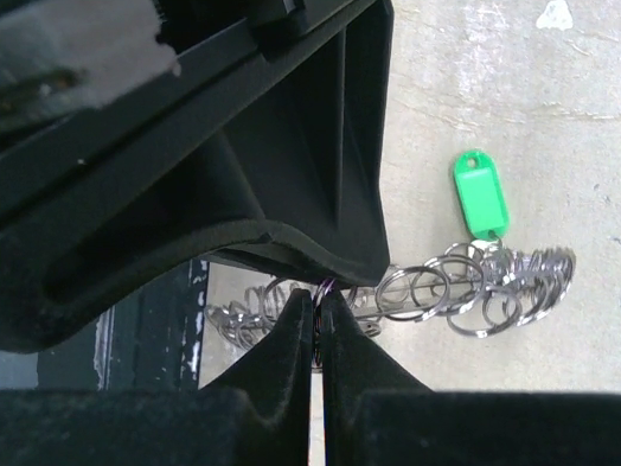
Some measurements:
Question: Need depth of the green tag located at (x=480, y=195) from the camera. Answer in inches. Reply in plain English.
Answer: From the viewpoint of this photo, the green tag located at (x=480, y=195) is 11 inches away.

Question: For the spot at pixel (x=427, y=19) and the spot at pixel (x=364, y=57), whose distance to the camera is larger? Reply in plain English.
Answer: Between the spot at pixel (x=427, y=19) and the spot at pixel (x=364, y=57), the greater distance from the camera belongs to the spot at pixel (x=427, y=19).

Question: Please report the distance between the lens and the spot at pixel (x=283, y=324). Answer in inches. Reply in plain English.
Answer: The spot at pixel (x=283, y=324) lies at roughly 4 inches from the camera.

Question: Give the depth of the spot at pixel (x=264, y=262) relative to the camera. Answer in inches. Reply in plain English.
Answer: The estimated depth of the spot at pixel (x=264, y=262) from the camera is 5 inches.

Question: How far into the scene is the spot at pixel (x=497, y=33), counting from the camera, in inches? Reply in plain English.
Answer: The range from the camera to the spot at pixel (x=497, y=33) is 11 inches.

Question: Work out how far the green tag located at (x=480, y=195) is from the spot at pixel (x=283, y=324). Answer in inches. Reply in plain English.
Answer: The estimated distance from the spot at pixel (x=283, y=324) to the green tag located at (x=480, y=195) is 7 inches.

Question: Along the viewing direction, how far away is the spot at pixel (x=45, y=377), in inches? Reply in plain English.
Answer: The spot at pixel (x=45, y=377) has a depth from the camera of 13 inches.

